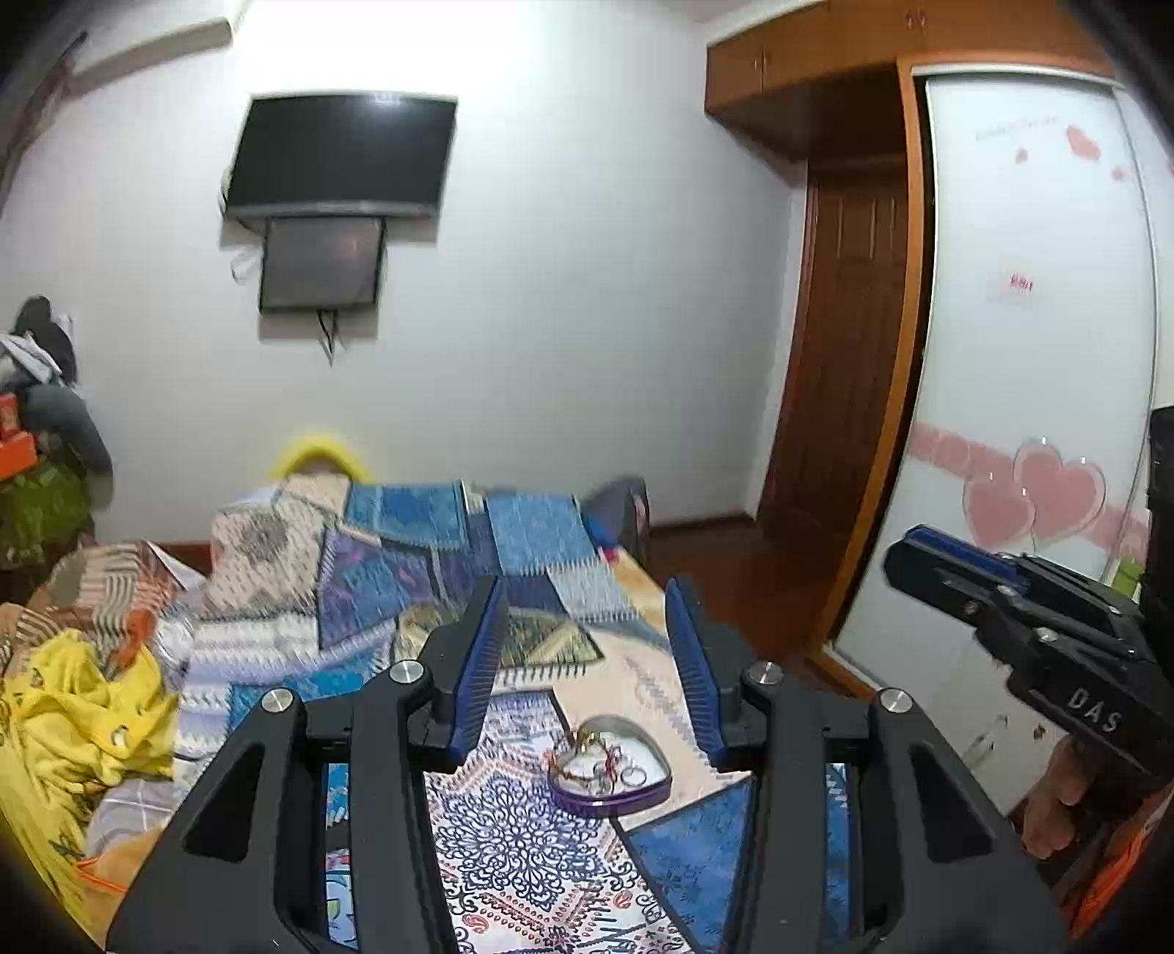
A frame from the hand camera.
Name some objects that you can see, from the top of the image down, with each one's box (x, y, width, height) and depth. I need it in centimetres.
1. black wall-mounted television: [225, 92, 231, 127]; 102.3 cm
2. brown wooden door: [759, 161, 149, 384]; 176.6 cm
3. small black monitor: [260, 216, 124, 97]; 108.7 cm
4. patchwork bedspread: [153, 475, 601, 479]; 57.0 cm
5. purple heart-shaped box: [548, 716, 124, 102]; 33.9 cm

